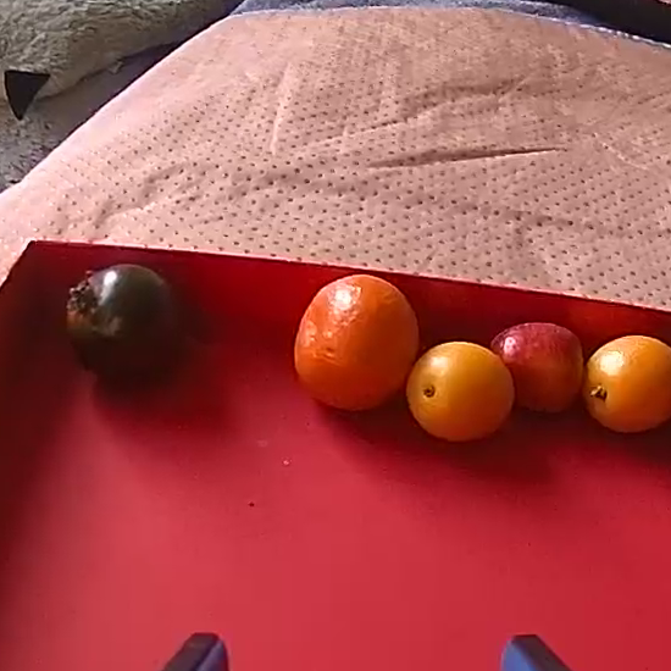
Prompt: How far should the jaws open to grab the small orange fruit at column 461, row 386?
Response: Close to 33 millimeters.

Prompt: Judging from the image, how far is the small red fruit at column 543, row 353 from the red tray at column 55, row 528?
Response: It comes to 157 millimeters.

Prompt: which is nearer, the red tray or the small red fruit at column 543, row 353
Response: Closer: the red tray

